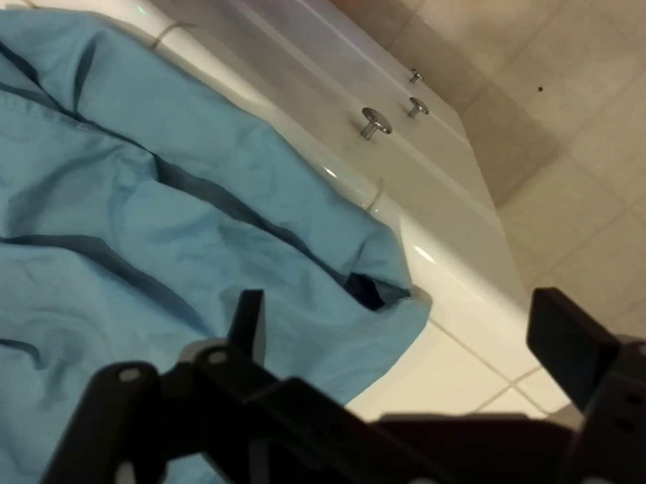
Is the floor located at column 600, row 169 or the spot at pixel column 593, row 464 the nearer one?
The spot at pixel column 593, row 464 is nearer the lens.
